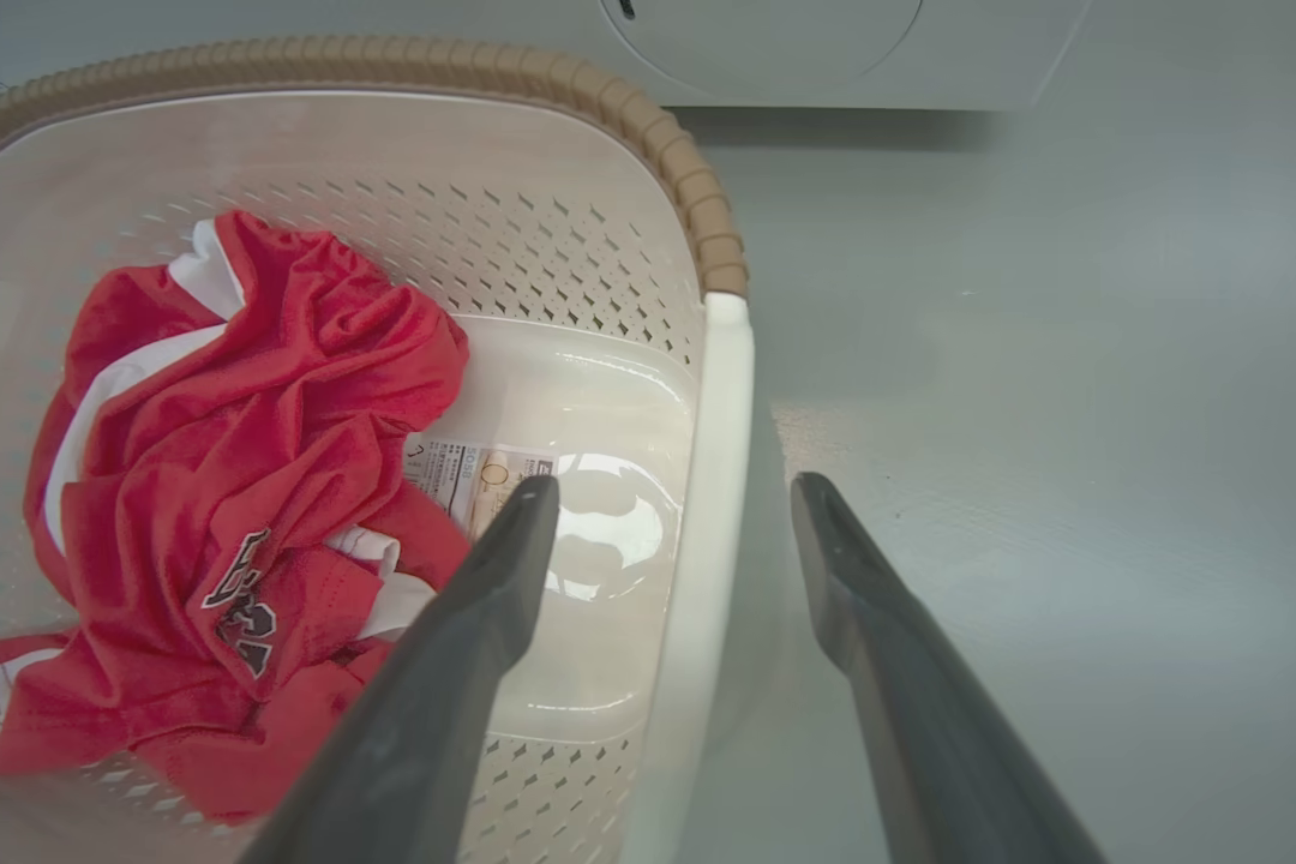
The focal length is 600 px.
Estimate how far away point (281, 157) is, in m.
0.186
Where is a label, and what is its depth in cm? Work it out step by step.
Location: (467, 475)
Endpoints: (469, 538), (482, 446)
Span in pixels = sqrt((482 - 469)^2 + (538 - 446)^2) = 93 px
Real span: about 4.1 cm
Depth = focal length * real span / span in pixels = 600 * 4.1 / 93 = 26.5 cm
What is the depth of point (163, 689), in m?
0.177
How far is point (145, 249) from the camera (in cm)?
21.9
